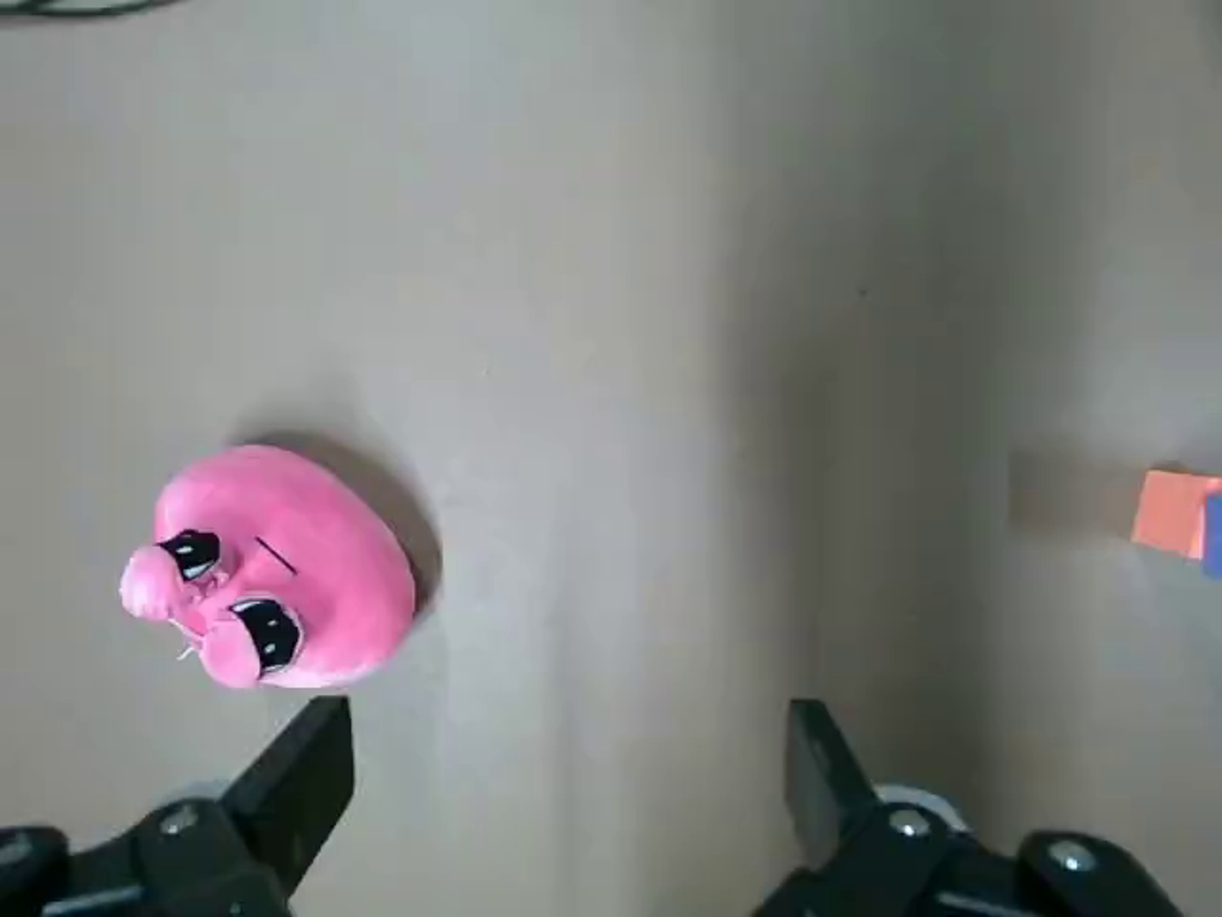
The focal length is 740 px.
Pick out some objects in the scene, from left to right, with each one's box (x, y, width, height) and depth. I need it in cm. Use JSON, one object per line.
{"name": "pink plush toy", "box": [120, 445, 296, 243], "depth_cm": 47.0}
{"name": "orange block", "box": [1132, 470, 90, 90], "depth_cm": 56.2}

